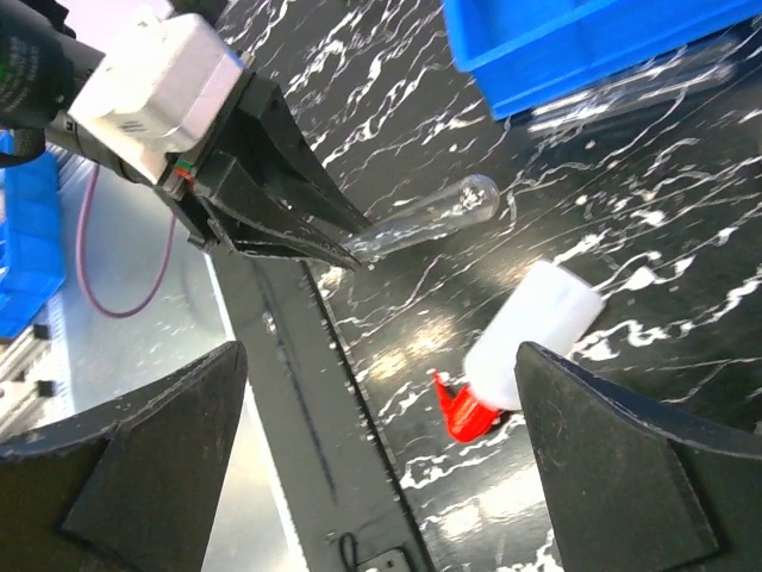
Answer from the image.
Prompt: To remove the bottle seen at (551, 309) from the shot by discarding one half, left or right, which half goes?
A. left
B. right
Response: B

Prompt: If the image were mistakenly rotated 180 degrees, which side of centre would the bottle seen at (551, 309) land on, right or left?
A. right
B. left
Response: B

